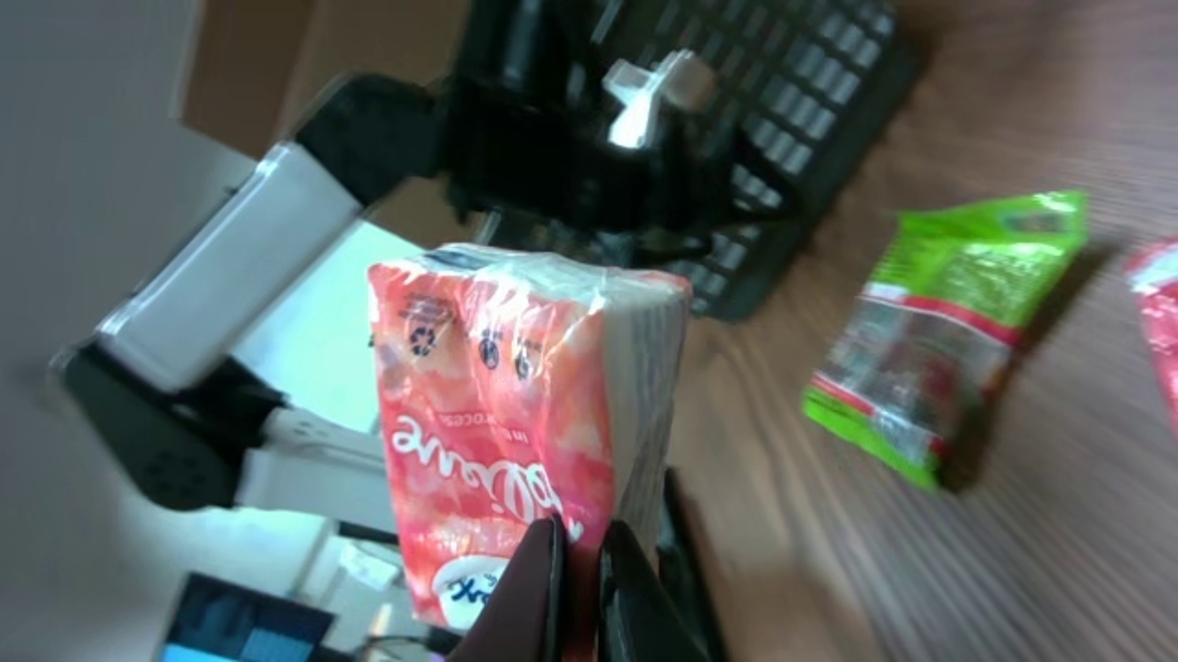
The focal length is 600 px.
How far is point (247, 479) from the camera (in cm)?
38.3
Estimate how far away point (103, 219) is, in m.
2.24
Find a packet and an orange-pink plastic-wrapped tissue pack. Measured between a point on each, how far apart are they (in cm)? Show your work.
Packet: pixel (970, 267), depth ≈ 35.6 cm
Orange-pink plastic-wrapped tissue pack: pixel (529, 341), depth ≈ 9.1 cm
Difference in the image plane ≈ 24.4 cm
Depth difference = 35.6 - 9.1 = 26.5 cm
Total distance = √(difference in the image plane² + depth difference²) = √(24.4² + 26.5²) = 36.0 cm
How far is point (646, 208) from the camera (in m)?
0.36
